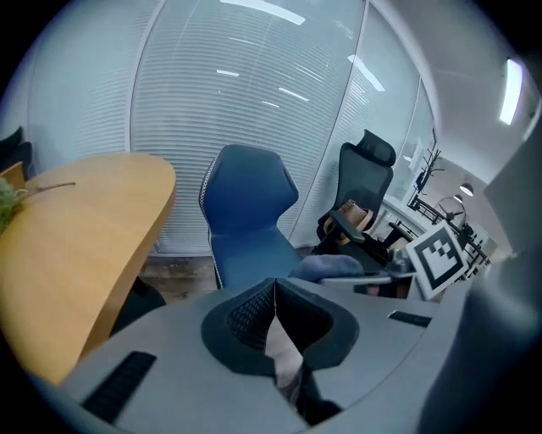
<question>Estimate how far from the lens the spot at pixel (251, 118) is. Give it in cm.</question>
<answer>50.6 centimeters.</answer>
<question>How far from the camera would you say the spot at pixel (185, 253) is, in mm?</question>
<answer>808 millimeters.</answer>
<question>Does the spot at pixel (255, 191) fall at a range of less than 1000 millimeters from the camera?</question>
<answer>Yes.</answer>
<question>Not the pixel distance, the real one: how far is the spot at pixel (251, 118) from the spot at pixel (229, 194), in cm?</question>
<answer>38.3 centimeters.</answer>
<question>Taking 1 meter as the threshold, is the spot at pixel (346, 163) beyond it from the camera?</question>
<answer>No.</answer>
